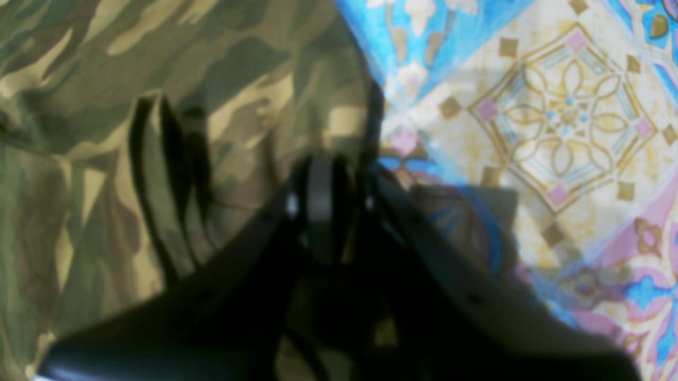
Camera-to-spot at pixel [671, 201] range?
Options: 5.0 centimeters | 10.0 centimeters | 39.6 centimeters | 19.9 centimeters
10.0 centimeters
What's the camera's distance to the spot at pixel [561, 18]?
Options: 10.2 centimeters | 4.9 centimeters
10.2 centimeters
